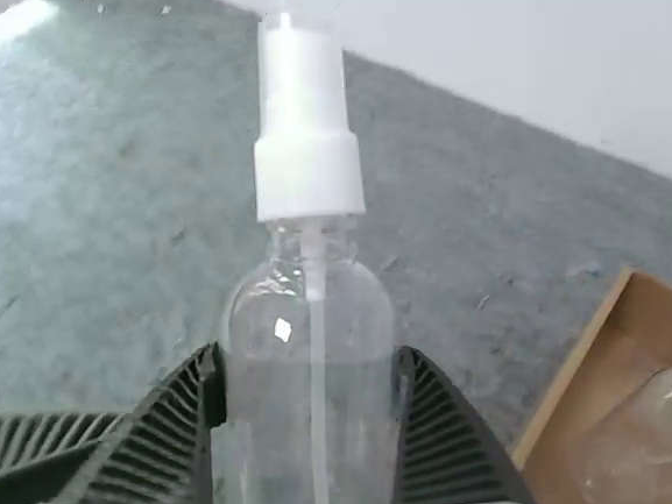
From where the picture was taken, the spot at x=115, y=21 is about 21 inches away.
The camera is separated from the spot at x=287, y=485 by 5 inches.
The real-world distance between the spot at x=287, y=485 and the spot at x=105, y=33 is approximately 21 inches.
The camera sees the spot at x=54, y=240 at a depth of 15 inches.
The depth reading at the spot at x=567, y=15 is 14 inches.
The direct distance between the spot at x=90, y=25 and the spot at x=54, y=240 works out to 11 inches.
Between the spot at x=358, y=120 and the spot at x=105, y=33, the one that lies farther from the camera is the spot at x=105, y=33.
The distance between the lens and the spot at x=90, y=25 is 21 inches.
